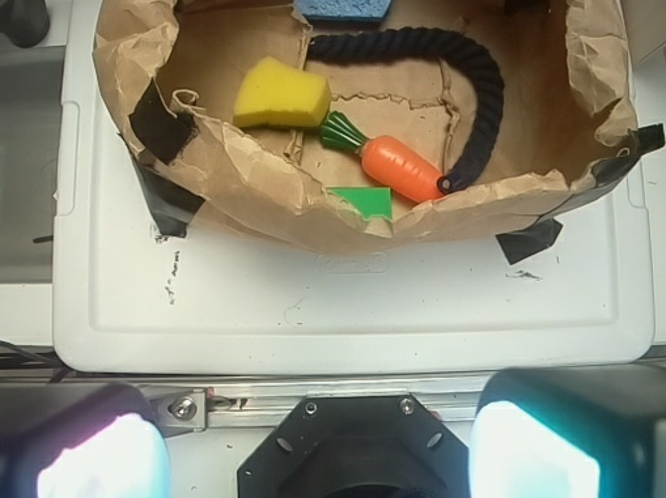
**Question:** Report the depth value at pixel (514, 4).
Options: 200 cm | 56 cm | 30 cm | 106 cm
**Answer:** 30 cm

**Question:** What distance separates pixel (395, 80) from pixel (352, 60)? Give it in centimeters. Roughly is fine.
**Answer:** 3 cm

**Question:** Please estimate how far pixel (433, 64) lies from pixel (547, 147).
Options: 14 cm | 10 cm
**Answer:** 10 cm

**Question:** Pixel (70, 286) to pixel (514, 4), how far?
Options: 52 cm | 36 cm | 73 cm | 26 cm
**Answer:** 36 cm

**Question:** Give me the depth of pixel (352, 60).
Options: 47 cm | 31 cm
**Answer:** 31 cm

